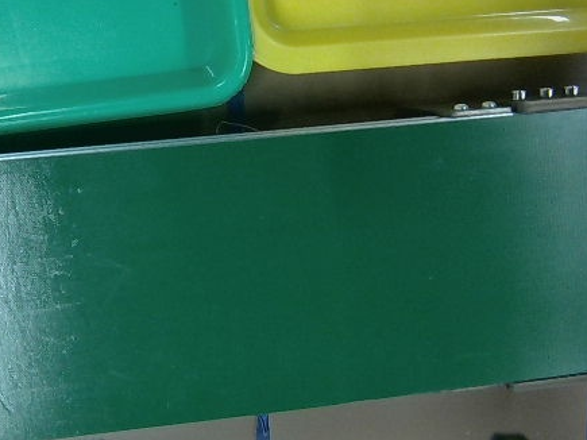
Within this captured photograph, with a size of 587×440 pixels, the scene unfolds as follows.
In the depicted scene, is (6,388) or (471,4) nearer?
(6,388)

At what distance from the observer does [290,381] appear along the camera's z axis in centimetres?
33.6

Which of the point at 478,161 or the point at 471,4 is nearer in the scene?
the point at 478,161

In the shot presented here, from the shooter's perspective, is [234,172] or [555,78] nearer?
[234,172]

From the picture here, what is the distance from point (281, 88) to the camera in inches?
14.46

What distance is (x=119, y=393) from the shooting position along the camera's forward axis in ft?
1.05

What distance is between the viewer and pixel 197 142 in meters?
0.30

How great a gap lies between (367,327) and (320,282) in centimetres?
3.7

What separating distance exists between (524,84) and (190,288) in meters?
0.24

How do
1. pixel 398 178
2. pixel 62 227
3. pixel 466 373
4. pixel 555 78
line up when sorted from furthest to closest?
pixel 555 78 > pixel 466 373 > pixel 398 178 > pixel 62 227

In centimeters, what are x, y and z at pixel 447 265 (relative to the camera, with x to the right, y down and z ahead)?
(8.0, 2.4, 33.5)

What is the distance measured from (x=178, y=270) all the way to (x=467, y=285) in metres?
0.15

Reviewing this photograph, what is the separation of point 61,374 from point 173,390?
0.06 metres

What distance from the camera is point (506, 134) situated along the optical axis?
32.4 cm

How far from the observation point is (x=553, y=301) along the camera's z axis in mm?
350

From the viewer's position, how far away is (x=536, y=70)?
390 millimetres

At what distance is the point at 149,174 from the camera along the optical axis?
11.75 inches

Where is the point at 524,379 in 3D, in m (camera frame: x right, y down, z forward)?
(0.128, 0.089, 0.359)

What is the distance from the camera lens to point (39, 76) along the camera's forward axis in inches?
13.32

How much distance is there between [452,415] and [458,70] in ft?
0.76

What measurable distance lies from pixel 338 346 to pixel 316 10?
0.614 feet

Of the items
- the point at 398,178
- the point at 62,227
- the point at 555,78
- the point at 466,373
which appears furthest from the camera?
the point at 555,78

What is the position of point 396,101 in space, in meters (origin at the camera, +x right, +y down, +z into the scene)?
(0.061, -0.070, 0.381)
